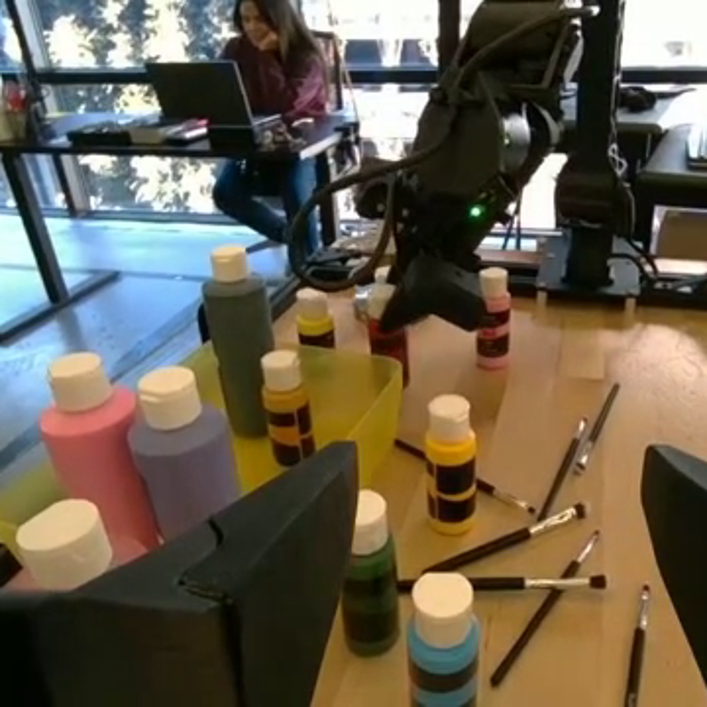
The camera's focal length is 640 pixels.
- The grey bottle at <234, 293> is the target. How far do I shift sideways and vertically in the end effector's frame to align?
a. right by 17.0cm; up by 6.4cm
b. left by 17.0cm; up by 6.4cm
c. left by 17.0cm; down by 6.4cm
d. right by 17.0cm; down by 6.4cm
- c.
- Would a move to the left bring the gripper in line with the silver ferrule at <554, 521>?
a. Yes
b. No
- b.
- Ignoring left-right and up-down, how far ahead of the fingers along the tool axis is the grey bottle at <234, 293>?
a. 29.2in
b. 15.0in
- b.
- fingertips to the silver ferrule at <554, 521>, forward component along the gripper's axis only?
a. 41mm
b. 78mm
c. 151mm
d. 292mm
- d.
